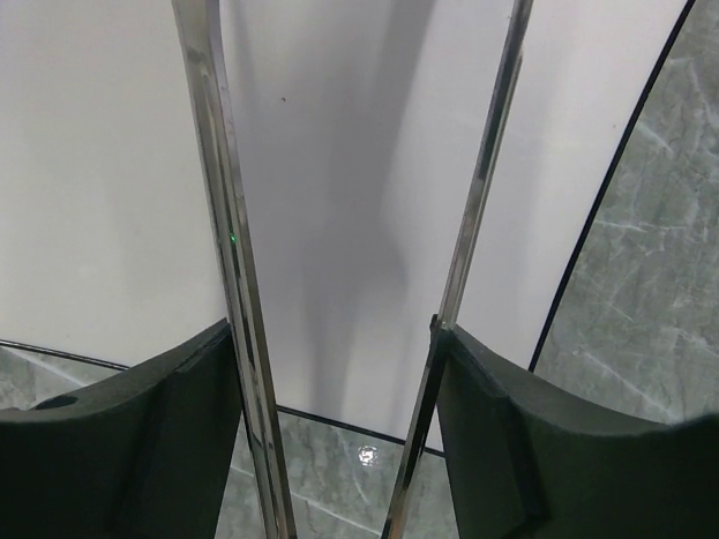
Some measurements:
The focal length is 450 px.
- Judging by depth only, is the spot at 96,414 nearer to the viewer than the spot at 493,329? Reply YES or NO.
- YES
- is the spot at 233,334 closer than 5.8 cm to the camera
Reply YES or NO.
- NO
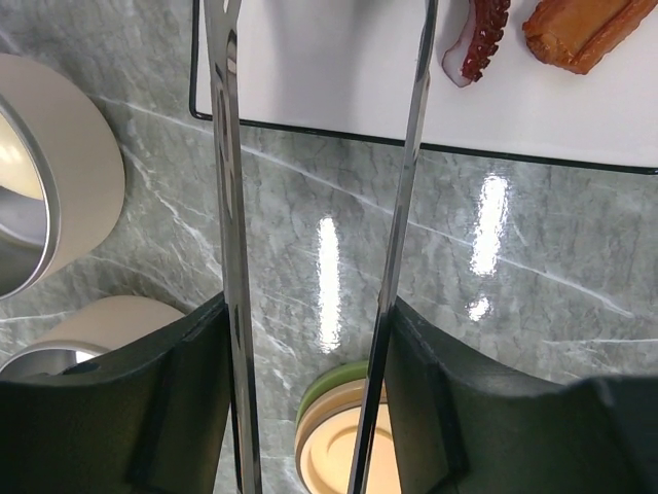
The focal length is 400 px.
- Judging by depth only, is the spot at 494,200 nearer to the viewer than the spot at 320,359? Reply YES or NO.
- YES
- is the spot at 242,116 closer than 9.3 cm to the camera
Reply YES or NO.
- NO
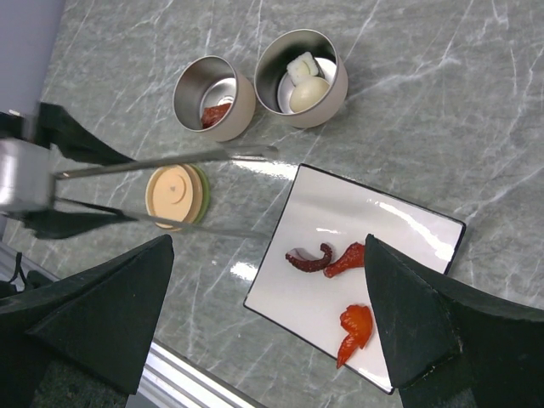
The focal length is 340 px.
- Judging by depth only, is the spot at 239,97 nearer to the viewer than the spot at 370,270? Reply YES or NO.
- NO
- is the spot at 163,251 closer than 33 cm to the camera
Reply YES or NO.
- YES
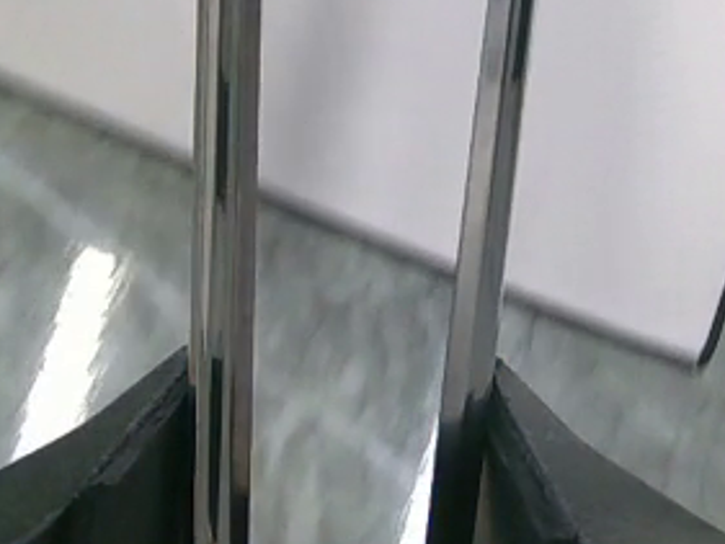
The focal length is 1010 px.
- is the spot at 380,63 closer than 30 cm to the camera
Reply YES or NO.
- YES
